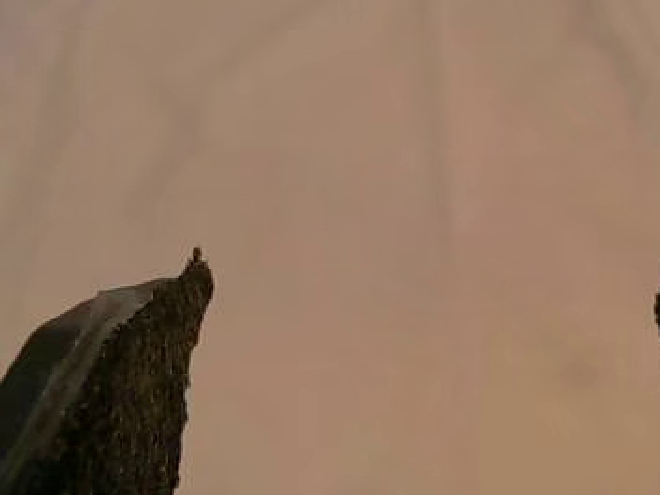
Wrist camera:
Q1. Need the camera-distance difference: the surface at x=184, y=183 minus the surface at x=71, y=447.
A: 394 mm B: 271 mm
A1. A

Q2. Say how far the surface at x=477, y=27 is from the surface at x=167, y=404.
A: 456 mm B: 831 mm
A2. A

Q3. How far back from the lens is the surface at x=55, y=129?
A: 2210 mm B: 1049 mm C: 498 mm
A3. C

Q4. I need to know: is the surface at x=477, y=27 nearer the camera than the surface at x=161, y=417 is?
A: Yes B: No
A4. B

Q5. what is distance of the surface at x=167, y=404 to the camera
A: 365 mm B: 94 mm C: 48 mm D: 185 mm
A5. B

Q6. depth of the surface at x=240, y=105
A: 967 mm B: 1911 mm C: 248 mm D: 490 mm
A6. D

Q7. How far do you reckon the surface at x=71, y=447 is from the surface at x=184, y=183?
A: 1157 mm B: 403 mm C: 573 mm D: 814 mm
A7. B

